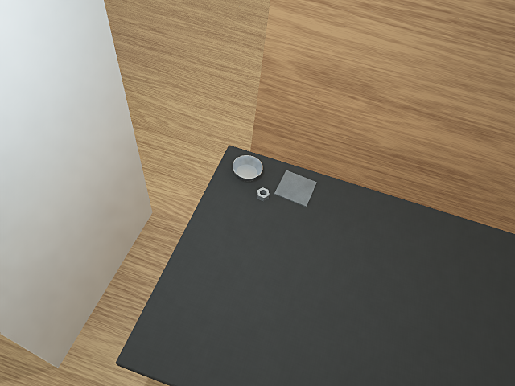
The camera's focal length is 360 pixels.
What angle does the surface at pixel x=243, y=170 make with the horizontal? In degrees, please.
1°
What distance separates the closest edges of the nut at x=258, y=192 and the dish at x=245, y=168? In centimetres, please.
3 cm
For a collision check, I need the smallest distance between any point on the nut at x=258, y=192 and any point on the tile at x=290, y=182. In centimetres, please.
2 cm
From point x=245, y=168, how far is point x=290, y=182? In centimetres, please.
14 cm
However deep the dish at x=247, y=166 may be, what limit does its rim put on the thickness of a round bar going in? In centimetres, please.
9 cm
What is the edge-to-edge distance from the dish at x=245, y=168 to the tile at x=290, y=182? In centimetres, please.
6 cm
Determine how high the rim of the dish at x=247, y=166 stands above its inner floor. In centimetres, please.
3 cm
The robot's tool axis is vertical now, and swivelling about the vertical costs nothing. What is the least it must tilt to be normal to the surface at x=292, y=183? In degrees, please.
0°
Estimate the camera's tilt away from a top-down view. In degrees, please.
37°
